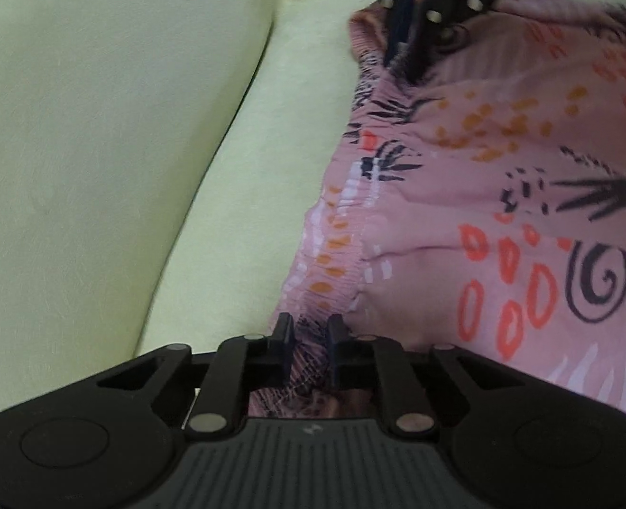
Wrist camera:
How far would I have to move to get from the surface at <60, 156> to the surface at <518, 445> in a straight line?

22.9 cm

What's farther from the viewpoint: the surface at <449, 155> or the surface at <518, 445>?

The surface at <449, 155>

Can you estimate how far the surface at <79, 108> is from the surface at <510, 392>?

23.4 cm

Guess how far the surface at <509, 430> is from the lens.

5.2 cm

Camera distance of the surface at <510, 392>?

6.3 cm

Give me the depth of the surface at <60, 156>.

15.9 cm

